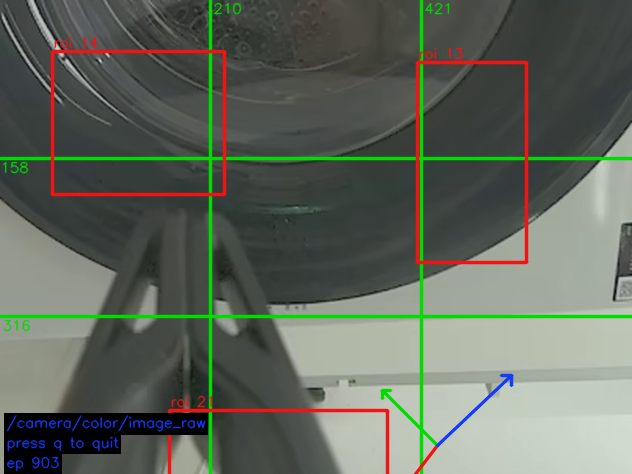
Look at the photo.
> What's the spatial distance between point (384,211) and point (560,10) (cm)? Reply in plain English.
About 15.6 cm.
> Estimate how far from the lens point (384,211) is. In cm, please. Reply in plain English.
Close to 49.6 cm.
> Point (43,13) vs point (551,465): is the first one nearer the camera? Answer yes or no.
Yes
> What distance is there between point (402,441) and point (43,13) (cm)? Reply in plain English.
Best guess: 334.5 cm.
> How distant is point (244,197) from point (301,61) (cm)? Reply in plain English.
It comes to 9.9 cm.
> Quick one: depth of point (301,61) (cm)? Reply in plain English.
50.5 cm, roughly.
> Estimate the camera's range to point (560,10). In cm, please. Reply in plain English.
Maybe 44.3 cm.
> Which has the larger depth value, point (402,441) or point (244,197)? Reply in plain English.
I think point (402,441).
